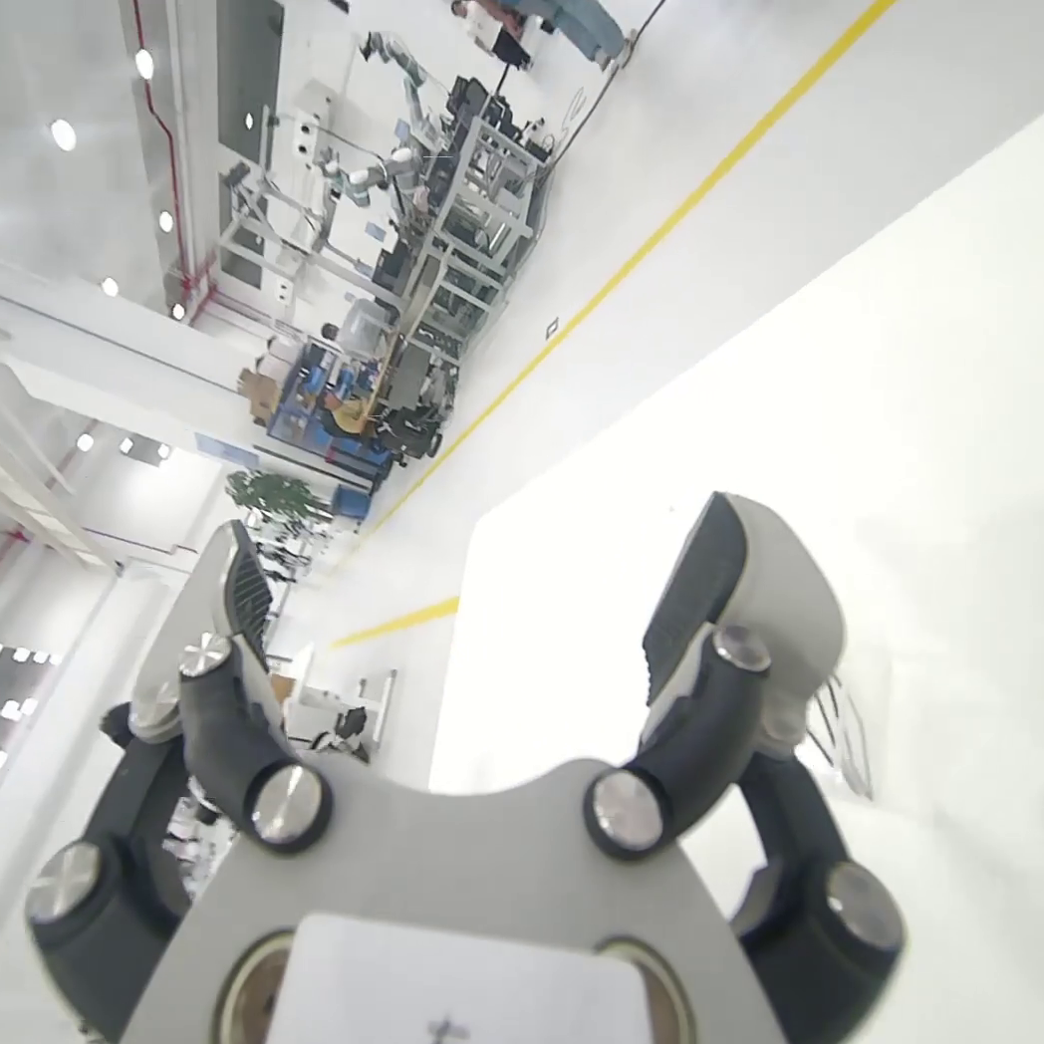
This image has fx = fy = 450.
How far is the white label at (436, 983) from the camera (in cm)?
4.5
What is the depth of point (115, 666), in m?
5.73
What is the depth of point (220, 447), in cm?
524.0
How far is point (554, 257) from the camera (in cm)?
322.8
